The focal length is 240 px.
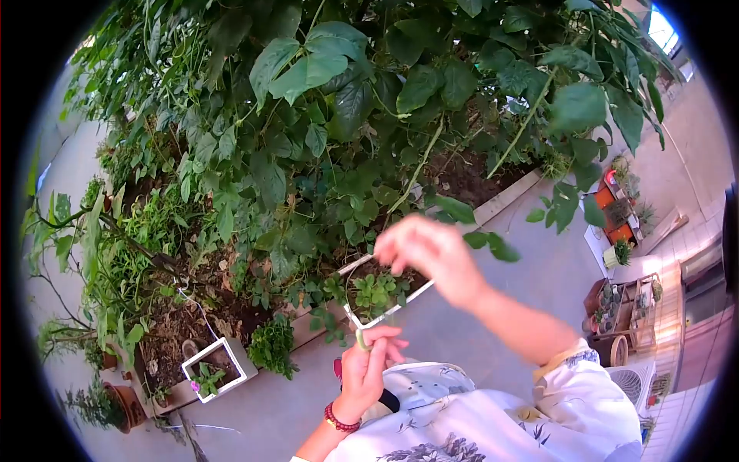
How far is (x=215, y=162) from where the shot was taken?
394 millimetres

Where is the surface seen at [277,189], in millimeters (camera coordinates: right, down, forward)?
(-188, -97, 393)

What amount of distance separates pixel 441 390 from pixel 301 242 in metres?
0.572

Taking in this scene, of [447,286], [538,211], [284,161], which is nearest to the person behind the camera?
[447,286]

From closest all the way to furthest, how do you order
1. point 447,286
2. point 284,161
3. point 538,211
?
point 447,286, point 538,211, point 284,161

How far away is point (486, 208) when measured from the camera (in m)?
1.665

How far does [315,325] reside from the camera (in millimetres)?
1135

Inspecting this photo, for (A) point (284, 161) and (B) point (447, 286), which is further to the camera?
(A) point (284, 161)

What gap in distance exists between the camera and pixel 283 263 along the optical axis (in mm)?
679

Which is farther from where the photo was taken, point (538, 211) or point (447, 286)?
point (538, 211)

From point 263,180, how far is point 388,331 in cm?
34.7

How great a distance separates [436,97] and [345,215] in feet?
1.655

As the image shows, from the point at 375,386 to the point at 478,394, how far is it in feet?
0.478

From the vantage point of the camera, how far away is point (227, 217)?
42.1cm

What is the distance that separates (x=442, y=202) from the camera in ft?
1.609

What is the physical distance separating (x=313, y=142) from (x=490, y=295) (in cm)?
35.5

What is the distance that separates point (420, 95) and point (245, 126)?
34.5cm

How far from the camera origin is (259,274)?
1.277 meters

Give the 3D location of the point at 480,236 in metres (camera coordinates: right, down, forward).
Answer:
(0.219, -0.014, 0.490)

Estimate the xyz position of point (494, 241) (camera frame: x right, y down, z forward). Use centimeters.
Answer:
(23.7, -0.3, 45.8)

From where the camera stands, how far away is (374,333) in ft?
0.956

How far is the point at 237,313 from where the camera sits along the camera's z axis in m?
1.200
